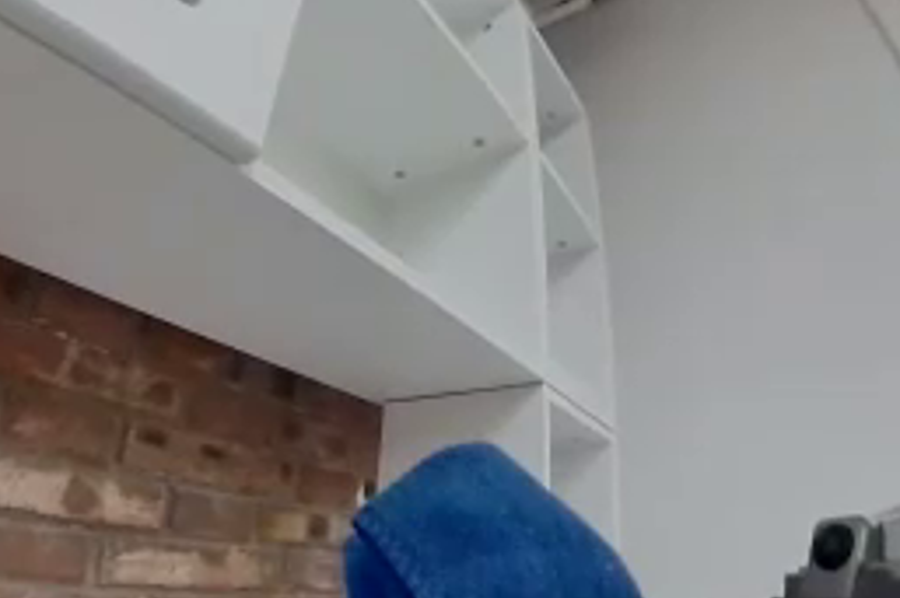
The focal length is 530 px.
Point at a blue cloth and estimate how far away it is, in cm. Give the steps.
Location: (464, 550)
Edge pixels: (353, 531), (618, 558)
Size in pixels = √((618 - 353)² + (558 - 531)²) = 266 px
Physical size ≈ 7.4 cm
Depth = focal length · physical size / size in pixels = 530 · 7.4 / 266 = 14.7 cm
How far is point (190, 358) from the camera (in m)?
0.581
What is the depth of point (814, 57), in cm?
100.5
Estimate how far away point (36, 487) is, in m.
0.430
